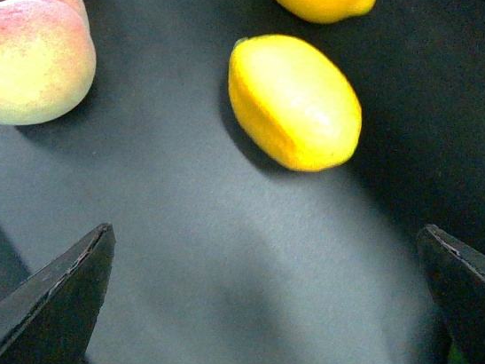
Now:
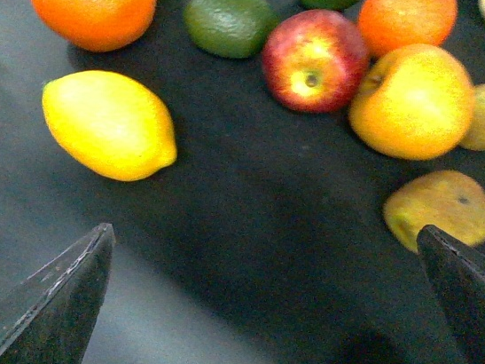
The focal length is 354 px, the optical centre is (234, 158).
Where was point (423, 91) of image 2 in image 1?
out of view
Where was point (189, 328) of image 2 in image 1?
[324, 205]
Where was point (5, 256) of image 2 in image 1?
[167, 73]
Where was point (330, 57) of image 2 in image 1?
out of view
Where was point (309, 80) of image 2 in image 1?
out of view
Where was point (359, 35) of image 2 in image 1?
out of view
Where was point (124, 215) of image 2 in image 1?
hidden
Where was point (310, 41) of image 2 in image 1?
out of view
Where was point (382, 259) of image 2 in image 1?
out of view
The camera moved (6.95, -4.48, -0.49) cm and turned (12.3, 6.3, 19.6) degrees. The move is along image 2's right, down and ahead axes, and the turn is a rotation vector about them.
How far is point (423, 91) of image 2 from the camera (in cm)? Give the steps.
Same point in image 1: out of view, so can't triangulate
Estimated depth ≈ 22.8 cm
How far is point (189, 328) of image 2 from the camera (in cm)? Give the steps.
Same point in image 1: (324, 205)
Lens distortion: small
Corrected for the turn = (324, 205) rotated by (-12.3, -6.3, -19.6) degrees = (311, 254)
Shift in x = 311 - 189 = 122 px
Pixels from centre = 311 - 234 = 77 px
Depth = (focal length × move right - pixels from centre × move ahead) / shift = (354 × 6.95 - 77 × (-0.49)) / 122 = (2460.3 - (-37.73)) / 122 = 2498.03 / 122 = 20.5 cm
